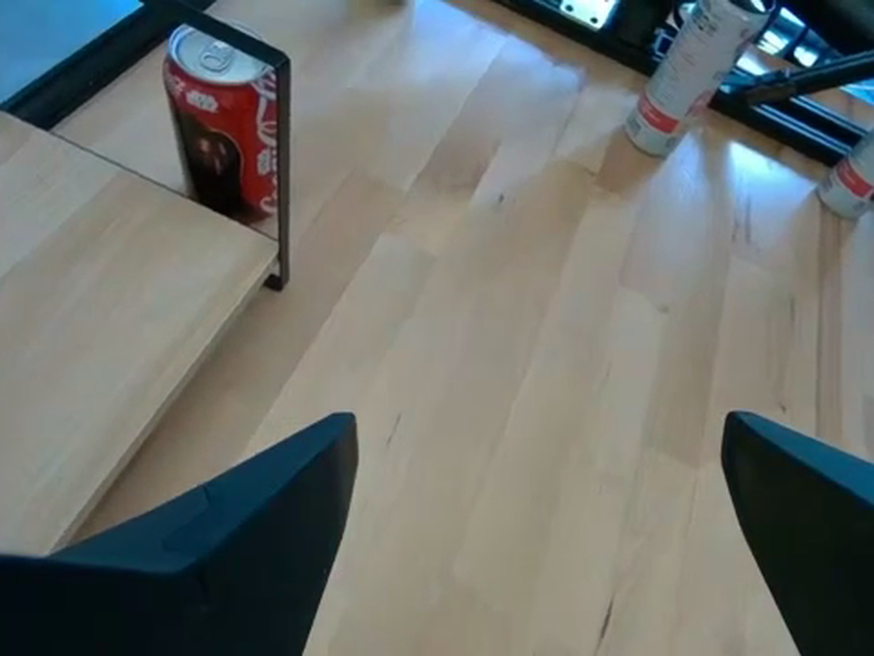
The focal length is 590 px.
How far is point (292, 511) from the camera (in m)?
0.080
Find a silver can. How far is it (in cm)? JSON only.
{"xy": [665, 106], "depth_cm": 54.4}
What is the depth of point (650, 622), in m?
0.361
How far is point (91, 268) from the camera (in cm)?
32.9
